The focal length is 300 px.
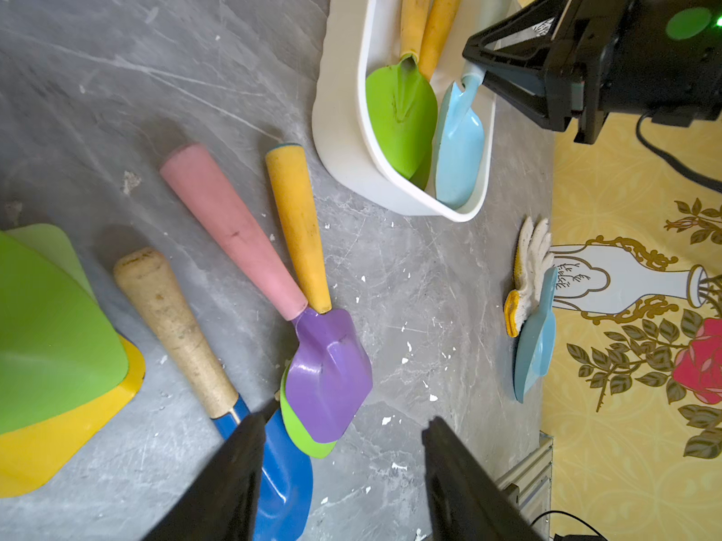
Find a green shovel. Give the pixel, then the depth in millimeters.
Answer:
(400, 118), 244 millimeters

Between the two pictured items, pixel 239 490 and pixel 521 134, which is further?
pixel 521 134

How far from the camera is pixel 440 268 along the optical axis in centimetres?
34.8

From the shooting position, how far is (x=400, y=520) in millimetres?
306

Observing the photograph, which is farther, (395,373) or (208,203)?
(395,373)

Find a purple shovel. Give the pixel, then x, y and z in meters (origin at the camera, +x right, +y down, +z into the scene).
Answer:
(332, 375), at (-0.020, 0.063, 0.197)

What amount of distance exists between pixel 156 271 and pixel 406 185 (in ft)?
0.476

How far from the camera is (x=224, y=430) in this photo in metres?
0.161

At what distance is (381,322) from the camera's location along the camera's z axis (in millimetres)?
279

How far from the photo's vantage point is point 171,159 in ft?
0.440

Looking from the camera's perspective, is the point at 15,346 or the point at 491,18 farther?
the point at 491,18

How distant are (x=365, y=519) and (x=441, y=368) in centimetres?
15.7

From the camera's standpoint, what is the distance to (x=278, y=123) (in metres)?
0.198

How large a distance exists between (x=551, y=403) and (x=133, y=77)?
814 millimetres

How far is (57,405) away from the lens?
111 millimetres

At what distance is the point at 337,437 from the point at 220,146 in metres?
0.201

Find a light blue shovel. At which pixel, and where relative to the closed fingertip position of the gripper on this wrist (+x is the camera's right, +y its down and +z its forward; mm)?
[458,140], offset (89, -150, 163)

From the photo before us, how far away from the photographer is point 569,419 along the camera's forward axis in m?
0.650

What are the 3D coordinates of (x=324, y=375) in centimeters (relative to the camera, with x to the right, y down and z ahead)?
(-2.4, 6.1, 19.0)

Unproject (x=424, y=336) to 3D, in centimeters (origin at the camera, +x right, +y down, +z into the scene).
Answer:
(6.5, 6.5, 32.8)
